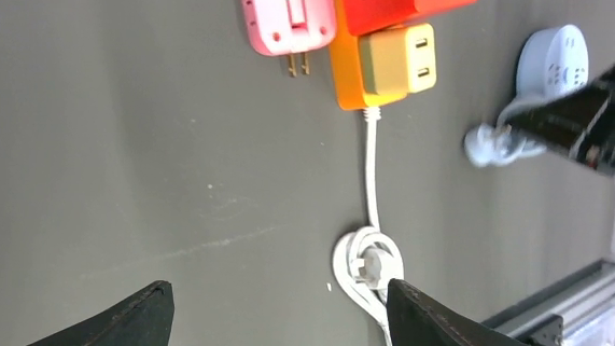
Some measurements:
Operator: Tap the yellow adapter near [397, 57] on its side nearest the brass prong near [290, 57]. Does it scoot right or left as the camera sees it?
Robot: Right.
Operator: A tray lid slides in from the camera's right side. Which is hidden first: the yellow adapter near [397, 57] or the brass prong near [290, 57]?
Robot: The yellow adapter.
